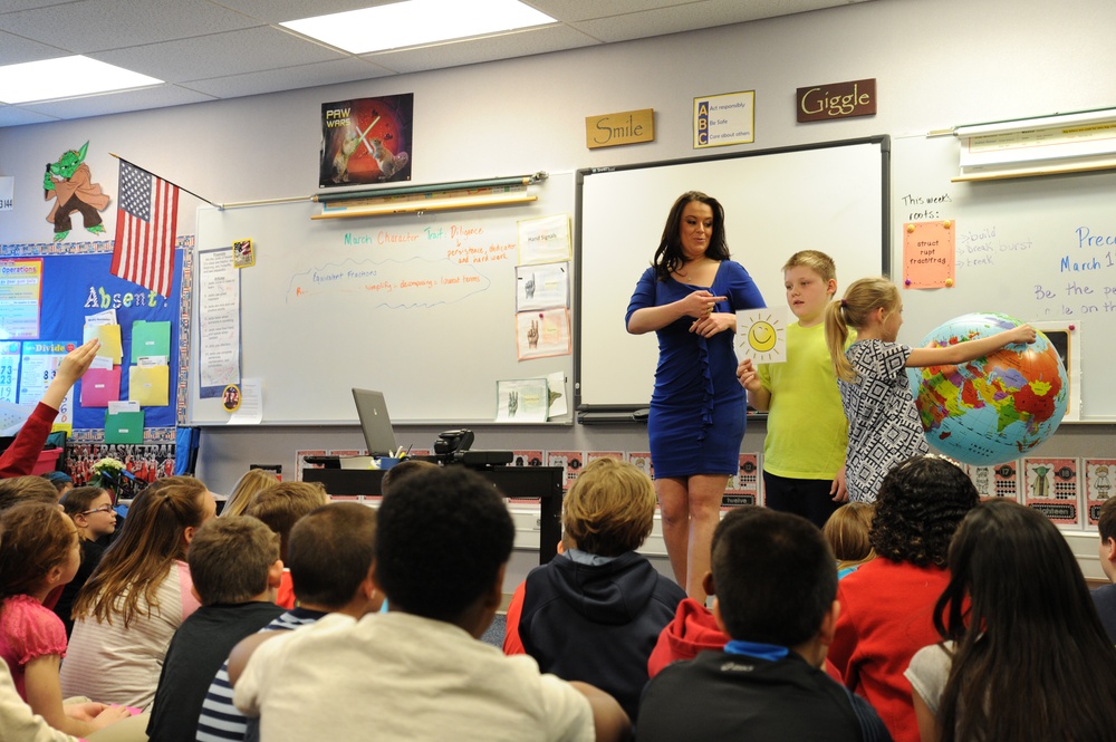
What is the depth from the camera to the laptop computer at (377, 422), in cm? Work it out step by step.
Opposite edges: (366, 389), (384, 456)
Real size across the line of sight ≈ 32.2 cm
Size in the image = √((384 − 366)² + (456 − 389)²) = 69 px
Focal length ≈ 990 px
Depth = focal length × real size ÷ size in the image = 990 × 32.2 ÷ 69 = 462.0 cm
